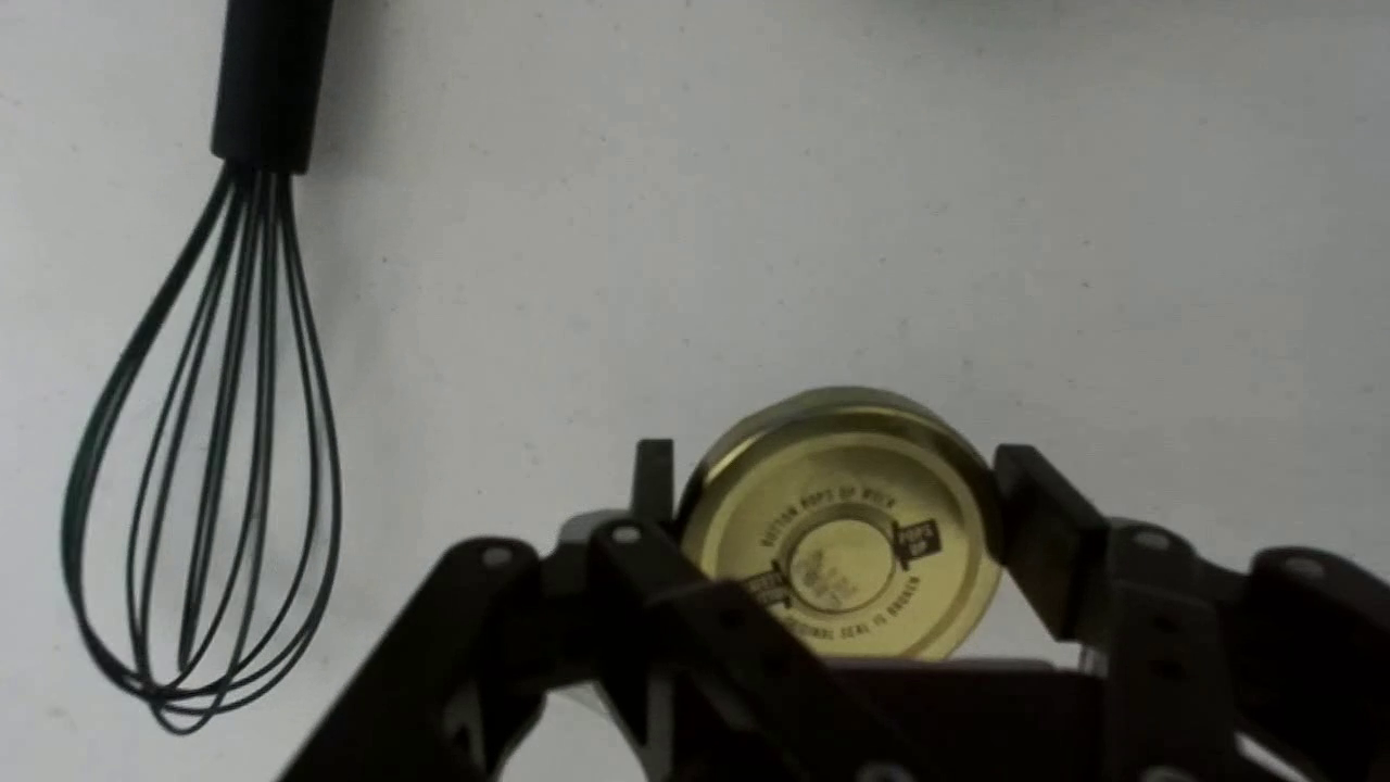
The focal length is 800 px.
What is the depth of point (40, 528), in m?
0.235
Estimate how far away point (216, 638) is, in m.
0.235
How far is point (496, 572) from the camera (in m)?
0.108
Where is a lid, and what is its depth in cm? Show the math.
Location: (842, 542)
Endpoints: (731, 430), (985, 612)
Apparent size = sqrt((985 - 731)^2 + (612 - 430)^2) = 312 px
True size: about 6.5 cm
Depth = focal length * true size / apparent size = 800 * 6.5 / 312 = 16.7 cm
